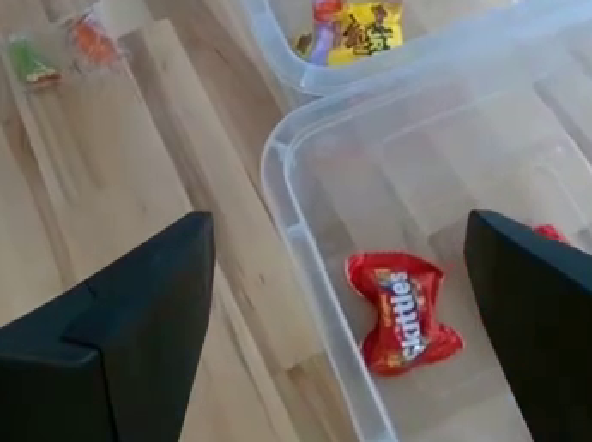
horizontal and vertical end effector correction for the red packet	Right 2.2 inches and down 6.5 inches
remaining stroke from the fingertips to the red packet	7.5 inches
